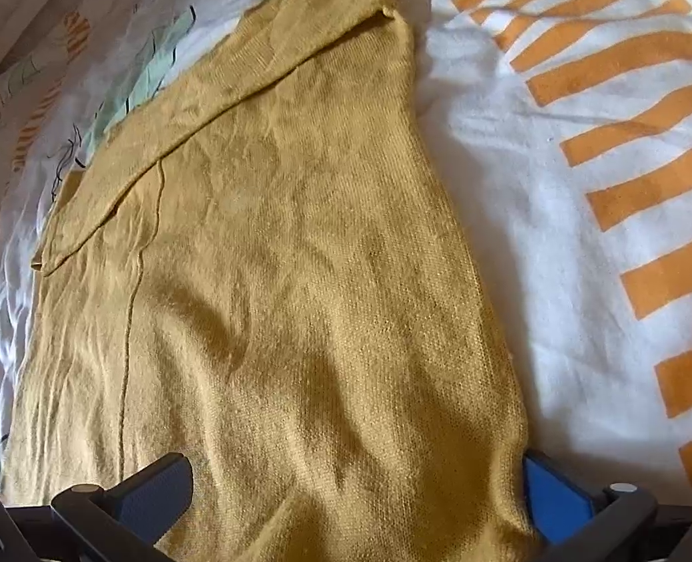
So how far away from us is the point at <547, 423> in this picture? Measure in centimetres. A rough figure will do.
12 cm.
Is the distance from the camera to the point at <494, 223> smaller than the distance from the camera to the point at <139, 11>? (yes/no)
Yes.
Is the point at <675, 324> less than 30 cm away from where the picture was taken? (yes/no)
Yes.
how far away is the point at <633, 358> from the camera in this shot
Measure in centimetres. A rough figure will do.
12 cm.
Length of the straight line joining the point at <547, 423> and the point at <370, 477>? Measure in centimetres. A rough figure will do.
5 cm.
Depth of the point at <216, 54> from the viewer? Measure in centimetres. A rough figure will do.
37 cm.
